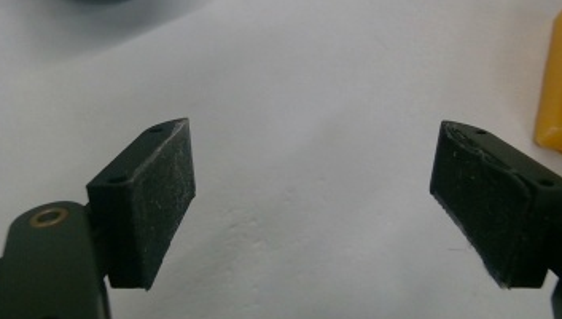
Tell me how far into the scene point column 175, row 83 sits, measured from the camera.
7.1 inches
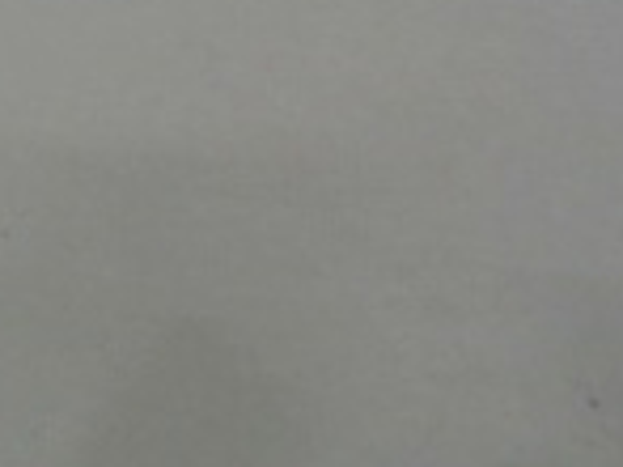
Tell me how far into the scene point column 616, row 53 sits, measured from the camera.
6.6 inches
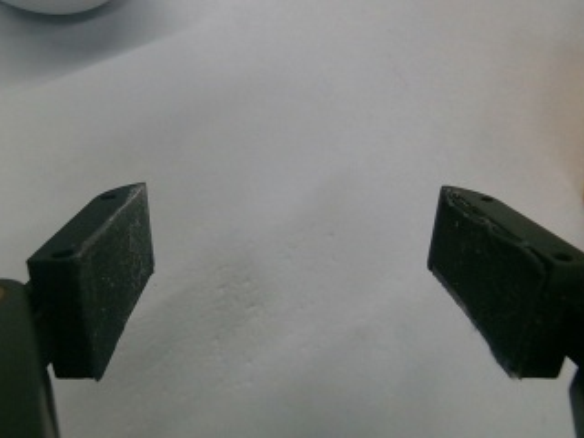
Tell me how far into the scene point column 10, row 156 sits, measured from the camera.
5.8 inches
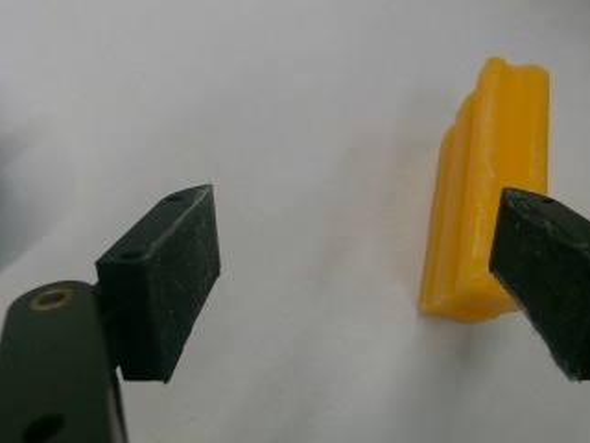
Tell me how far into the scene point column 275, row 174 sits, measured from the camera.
9.1 inches
